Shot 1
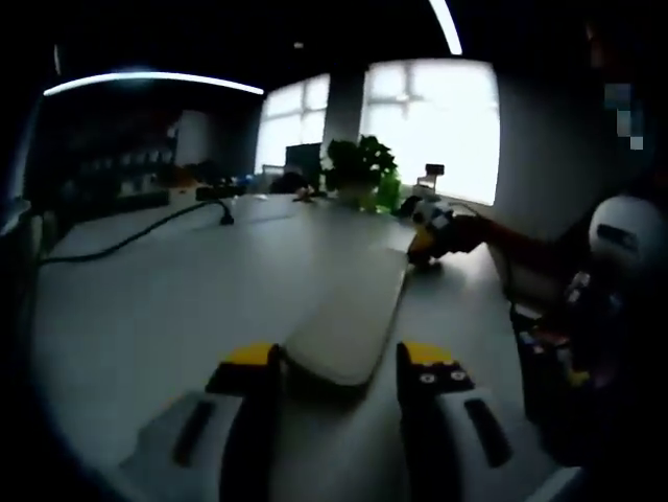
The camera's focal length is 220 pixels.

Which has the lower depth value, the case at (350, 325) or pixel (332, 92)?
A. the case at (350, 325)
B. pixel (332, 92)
A.
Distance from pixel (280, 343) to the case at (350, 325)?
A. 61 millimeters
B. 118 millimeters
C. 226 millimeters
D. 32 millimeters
A.
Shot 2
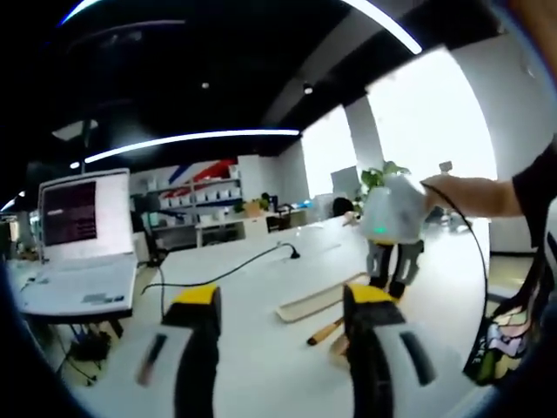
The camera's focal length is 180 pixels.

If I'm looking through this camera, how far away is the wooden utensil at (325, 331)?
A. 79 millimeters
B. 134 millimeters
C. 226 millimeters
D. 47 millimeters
C.
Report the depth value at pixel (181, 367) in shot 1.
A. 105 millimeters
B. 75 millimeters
A.
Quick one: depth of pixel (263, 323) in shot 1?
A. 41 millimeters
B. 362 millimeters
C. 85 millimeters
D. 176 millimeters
D.
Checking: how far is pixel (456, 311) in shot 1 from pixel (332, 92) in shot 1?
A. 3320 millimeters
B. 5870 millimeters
A.
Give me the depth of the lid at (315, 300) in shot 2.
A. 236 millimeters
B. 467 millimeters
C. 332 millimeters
C.
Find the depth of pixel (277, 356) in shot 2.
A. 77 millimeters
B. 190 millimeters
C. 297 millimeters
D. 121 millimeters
B.
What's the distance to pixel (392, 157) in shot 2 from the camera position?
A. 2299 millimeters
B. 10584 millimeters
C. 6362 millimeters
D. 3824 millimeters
A.
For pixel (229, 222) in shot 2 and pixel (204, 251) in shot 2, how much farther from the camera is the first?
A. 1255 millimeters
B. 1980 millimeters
B.
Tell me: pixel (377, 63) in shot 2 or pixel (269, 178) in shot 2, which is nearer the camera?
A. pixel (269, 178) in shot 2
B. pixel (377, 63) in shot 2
B.
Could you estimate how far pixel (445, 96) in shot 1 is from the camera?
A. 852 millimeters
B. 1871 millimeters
B.
